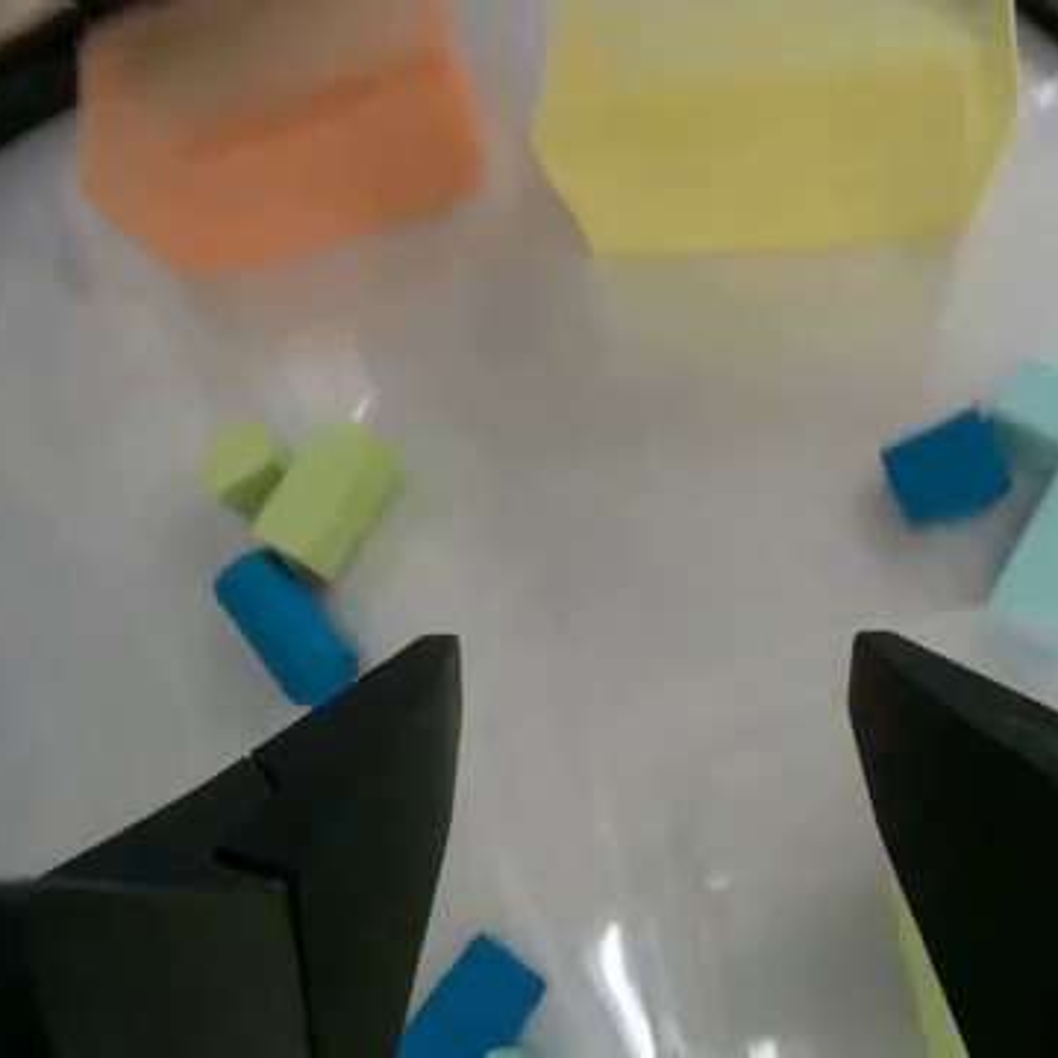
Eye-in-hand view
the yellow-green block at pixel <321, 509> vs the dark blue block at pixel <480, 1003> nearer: the dark blue block
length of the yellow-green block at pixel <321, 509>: 2 inches
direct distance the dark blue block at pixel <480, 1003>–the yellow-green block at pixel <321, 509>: 8 inches
